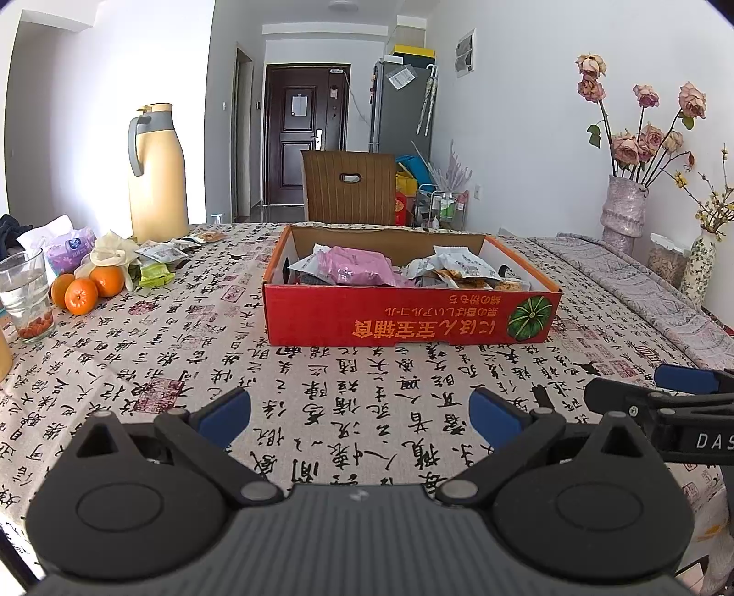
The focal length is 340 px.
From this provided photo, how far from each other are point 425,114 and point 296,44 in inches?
98.02

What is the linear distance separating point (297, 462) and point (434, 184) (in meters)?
2.73

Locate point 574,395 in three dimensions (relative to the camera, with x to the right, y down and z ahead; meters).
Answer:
(0.213, 0.089, 0.285)

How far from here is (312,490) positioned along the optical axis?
0.06m

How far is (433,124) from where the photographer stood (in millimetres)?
2808

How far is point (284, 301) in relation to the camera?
0.32 meters

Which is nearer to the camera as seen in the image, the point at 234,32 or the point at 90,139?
the point at 90,139

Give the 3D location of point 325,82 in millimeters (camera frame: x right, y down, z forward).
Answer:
(-479, -3102, 3998)

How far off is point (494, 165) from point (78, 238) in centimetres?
191.1

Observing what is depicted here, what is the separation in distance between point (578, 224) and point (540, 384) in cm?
105.6

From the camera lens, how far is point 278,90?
399.4 centimetres

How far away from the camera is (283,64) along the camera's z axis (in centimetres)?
380.3

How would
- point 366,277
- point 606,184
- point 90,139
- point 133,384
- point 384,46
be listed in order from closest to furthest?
point 133,384, point 366,277, point 606,184, point 90,139, point 384,46

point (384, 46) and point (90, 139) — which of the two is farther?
point (384, 46)

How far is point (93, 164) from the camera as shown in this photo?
2.22m

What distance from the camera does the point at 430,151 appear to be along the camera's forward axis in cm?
296.2

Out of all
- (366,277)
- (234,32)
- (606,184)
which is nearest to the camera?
(366,277)

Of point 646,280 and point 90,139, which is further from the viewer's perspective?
point 90,139

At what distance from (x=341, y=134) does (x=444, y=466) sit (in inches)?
192.21

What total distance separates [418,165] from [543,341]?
102.02 inches

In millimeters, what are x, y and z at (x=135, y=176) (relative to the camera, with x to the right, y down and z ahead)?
(-460, -267, 554)

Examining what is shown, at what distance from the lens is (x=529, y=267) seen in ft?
1.35

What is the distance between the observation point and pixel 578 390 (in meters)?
0.29
